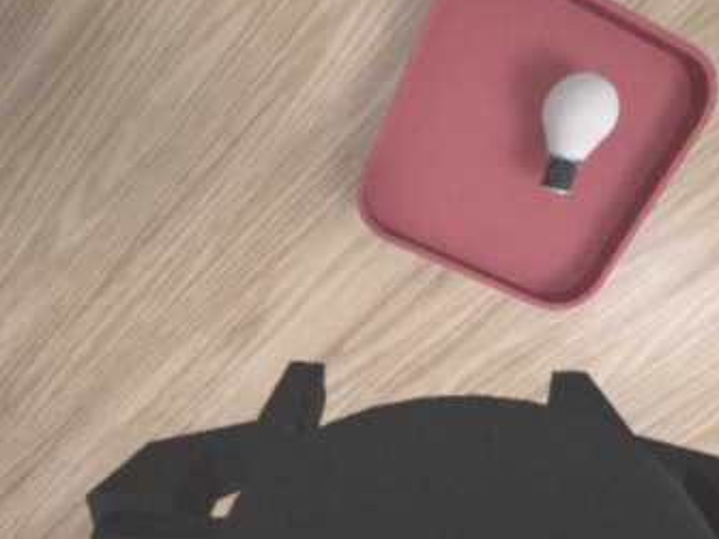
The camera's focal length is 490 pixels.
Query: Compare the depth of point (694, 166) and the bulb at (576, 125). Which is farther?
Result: point (694, 166)
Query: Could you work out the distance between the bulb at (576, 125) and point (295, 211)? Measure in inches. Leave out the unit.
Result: 4.2
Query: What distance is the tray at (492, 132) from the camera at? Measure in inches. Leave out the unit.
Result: 6.9
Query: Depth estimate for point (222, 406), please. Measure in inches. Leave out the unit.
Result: 9.0
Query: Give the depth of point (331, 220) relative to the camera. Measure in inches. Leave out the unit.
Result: 7.7
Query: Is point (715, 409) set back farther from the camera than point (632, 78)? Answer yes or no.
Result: Yes
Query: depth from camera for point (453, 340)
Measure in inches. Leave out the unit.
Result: 8.2
